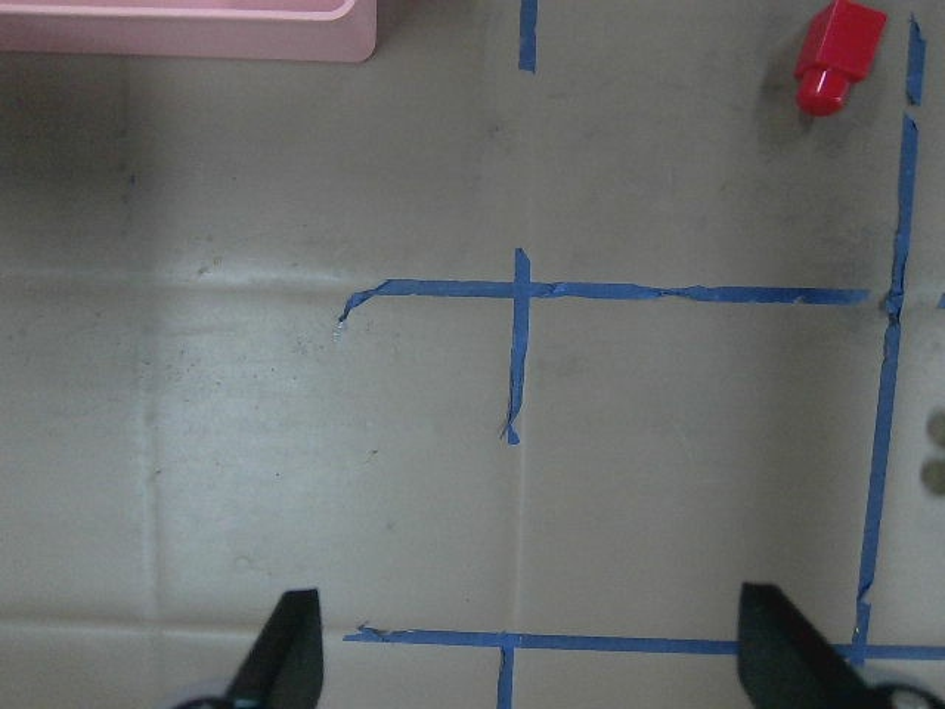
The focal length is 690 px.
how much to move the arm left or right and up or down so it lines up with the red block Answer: right: 195 mm, then up: 208 mm
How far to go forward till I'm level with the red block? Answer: approximately 253 mm
